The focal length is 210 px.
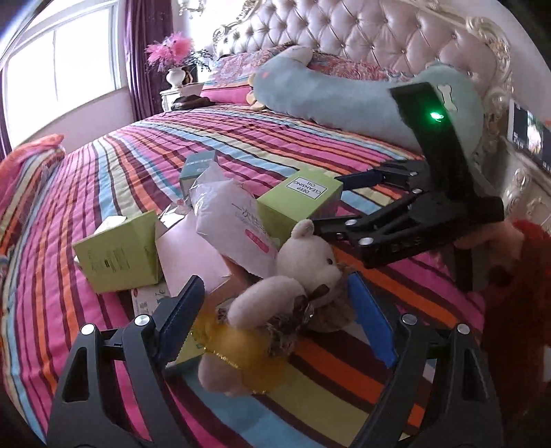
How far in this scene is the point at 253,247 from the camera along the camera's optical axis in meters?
0.135

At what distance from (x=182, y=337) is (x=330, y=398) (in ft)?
0.368

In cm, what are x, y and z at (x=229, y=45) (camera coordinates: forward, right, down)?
(107.3, -32.3, -125.4)

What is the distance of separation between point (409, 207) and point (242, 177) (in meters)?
0.265

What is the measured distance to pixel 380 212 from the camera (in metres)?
0.134

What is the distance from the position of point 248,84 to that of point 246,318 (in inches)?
44.05

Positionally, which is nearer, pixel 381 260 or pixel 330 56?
pixel 381 260

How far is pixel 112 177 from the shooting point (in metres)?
0.373

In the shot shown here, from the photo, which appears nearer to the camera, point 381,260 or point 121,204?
point 381,260

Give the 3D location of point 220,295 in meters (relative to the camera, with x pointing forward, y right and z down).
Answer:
(0.112, -0.031, 0.040)

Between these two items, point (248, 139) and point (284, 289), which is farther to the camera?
point (248, 139)

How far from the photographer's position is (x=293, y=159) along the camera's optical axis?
390 mm

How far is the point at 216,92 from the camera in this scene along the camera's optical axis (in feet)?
3.491

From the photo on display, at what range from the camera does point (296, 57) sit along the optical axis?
27.27 inches

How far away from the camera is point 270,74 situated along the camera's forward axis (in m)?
0.739

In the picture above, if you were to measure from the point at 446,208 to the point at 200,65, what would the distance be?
2.166 metres

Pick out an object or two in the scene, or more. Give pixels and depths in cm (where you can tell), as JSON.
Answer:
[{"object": "tufted headboard", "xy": [378, 34]}, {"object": "teal box", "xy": [198, 169]}, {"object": "crumpled white plastic bag", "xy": [234, 220], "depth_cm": 13.8}, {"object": "white teddy bear", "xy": [293, 286], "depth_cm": 9.8}, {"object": "long blue plush pillow", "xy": [344, 92], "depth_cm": 55.8}]

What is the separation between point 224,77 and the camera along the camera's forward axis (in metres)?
1.042
